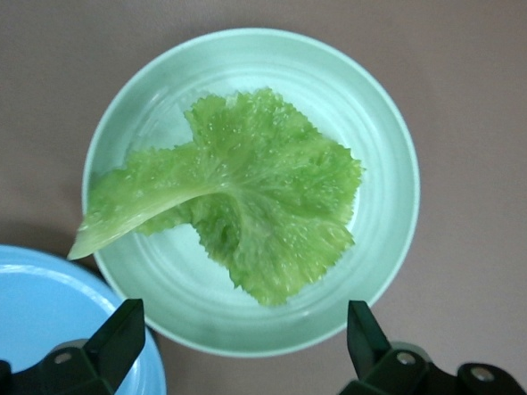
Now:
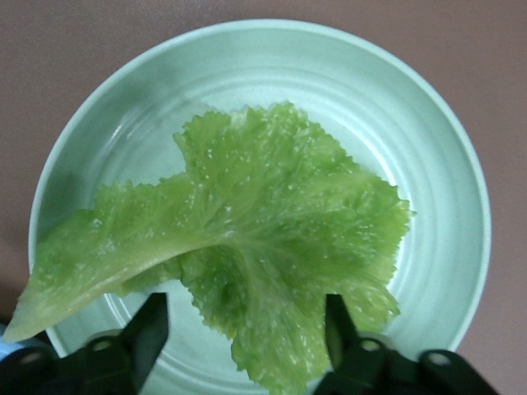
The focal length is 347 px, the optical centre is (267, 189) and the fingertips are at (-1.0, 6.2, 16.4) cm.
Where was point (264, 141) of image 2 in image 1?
[250, 117]
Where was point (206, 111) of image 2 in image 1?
[207, 95]
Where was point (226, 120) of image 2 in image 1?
[222, 102]
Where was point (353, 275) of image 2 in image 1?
[319, 216]
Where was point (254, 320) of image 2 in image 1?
[244, 246]
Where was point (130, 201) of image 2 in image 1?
[153, 162]
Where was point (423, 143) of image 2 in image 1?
[369, 117]
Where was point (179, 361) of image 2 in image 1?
[190, 288]
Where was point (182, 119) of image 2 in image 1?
[190, 101]
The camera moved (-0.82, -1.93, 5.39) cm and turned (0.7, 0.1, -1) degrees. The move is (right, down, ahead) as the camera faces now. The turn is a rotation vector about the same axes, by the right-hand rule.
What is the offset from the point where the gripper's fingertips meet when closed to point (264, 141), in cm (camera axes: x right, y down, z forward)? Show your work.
Match in image 1: (250, 117)
Lens distortion: small
Corrected for the turn = (250, 117) rotated by (-0.7, -0.1, 1) degrees = (251, 121)
Shift in y = 121 - 141 = -20 px
Pixels from centre = 121 - 189 = -68 px
Depth = (focal length × move down - pixels from centre × move ahead) / shift = (347 × (-1.93) - (-68) × 5.39) / (-20) = (-669.71 - (-366.52)) / (-20) = -303.19 / (-20) = 15.2 cm
Right of the camera = (x - centre x) × depth / focal length = (264 - 267) × 15.2 / 347 = -0.1 cm
Down from the camera = (y - centre y) × depth / focal length = (141 - 189) × 15.2 / 347 = -2.1 cm
From the fingertips = (right, down, depth) - fingertips = (-0.1, -2.1, 15.2) - (-1.0, 6.2, 16.4) = (0.9, -8.3, -1.2) cm
Between the fingers? no
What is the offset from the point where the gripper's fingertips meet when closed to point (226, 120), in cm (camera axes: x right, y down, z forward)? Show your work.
Match in image 1: (222, 102)
Lens distortion: small
Corrected for the turn = (222, 102) rotated by (-0.7, -0.1, 1) degrees = (223, 106)
Shift in y = 106 - 120 = -14 px
Pixels from centre = 106 - 189 = -83 px
Depth = (focal length × move down - pixels from centre × move ahead) / shift = (347 × (-1.93) - (-83) × 5.39) / (-14) = (-669.71 - (-447.37)) / (-14) = -222.34 / (-14) = 15.9 cm
Right of the camera = (x - centre x) × depth / focal length = (226 - 267) × 15.9 / 347 = -1.9 cm
Down from the camera = (y - centre y) × depth / focal length = (120 - 189) × 15.9 / 347 = -3.2 cm
From the fingertips = (right, down, depth) - fingertips = (-1.9, -3.2, 15.9) - (-1.0, 6.2, 16.4) = (-0.9, -9.4, -0.5) cm
Between the fingers? no
